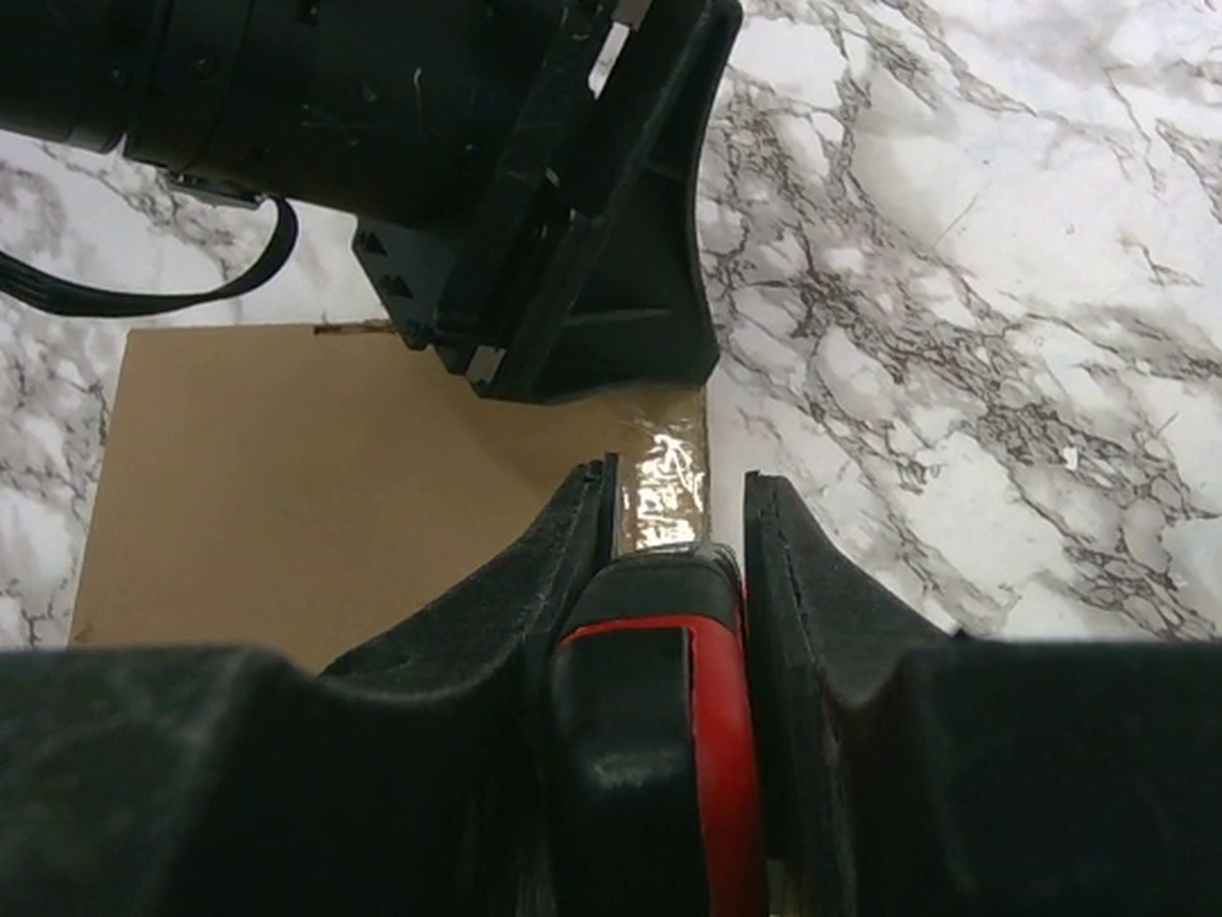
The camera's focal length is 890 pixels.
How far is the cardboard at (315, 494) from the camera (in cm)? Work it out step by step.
Physical size ~ 18.2 cm
Edge pixels: (103, 474), (705, 532)
Size in the image = sqrt((705 - 103)**2 + (532 - 474)**2) = 605 px
Distance from the camera = focal length * physical size / size in the image = 890 * 18.2 / 605 = 26.8 cm
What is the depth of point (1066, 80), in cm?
37.6
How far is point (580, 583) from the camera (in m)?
0.099
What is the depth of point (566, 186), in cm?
18.8
